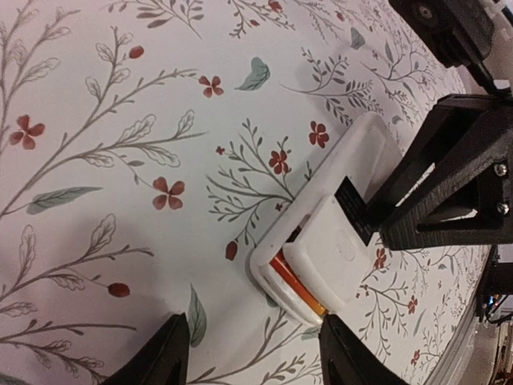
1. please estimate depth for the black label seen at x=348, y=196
13 cm
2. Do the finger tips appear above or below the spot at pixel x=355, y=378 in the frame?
Above
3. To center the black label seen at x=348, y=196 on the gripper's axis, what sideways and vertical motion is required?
Right 5 cm / up 3 cm
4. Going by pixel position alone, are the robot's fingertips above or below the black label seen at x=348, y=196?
Below
